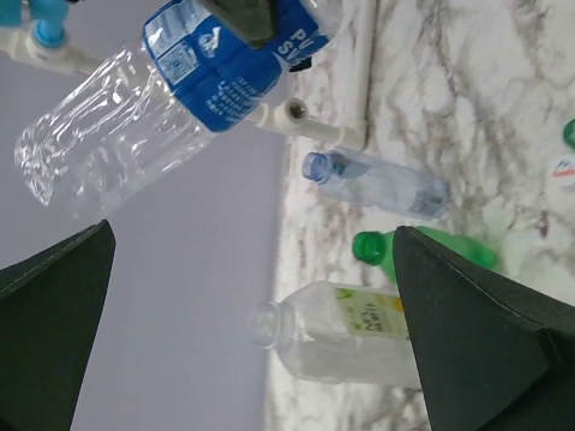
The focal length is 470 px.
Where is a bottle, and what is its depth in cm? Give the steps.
Position in the image: (333, 334)
Edges: (333, 382), (339, 284)
Size in the image = sqrt((339 - 333)^2 + (382 - 284)^2) = 98 px
Actual size ≈ 9.0 cm
Depth = focal length * actual size / size in the image = 470 * 9.0 / 98 = 43.2 cm
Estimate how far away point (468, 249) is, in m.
0.464
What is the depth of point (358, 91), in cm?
72.3
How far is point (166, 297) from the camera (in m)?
0.764
